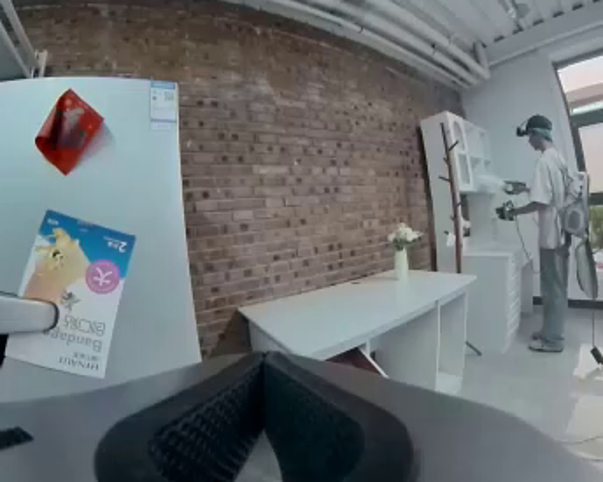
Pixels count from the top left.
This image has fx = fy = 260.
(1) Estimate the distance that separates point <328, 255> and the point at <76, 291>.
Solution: Going straight from point <328, 255> to the point at <76, 291> covers 145.0 centimetres.
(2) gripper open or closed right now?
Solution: Closed, or nearly so
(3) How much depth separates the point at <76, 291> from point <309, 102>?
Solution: Compared with the point at <76, 291>, point <309, 102> is farther from the lens by 135.6 centimetres.
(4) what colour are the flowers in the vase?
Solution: White
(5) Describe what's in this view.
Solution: A gripper is in front of a room with a brick wall, a desk with a vase of flowers, a pale panel with a packet and a red item on it, and a person in a headset standing by a shelving unit.
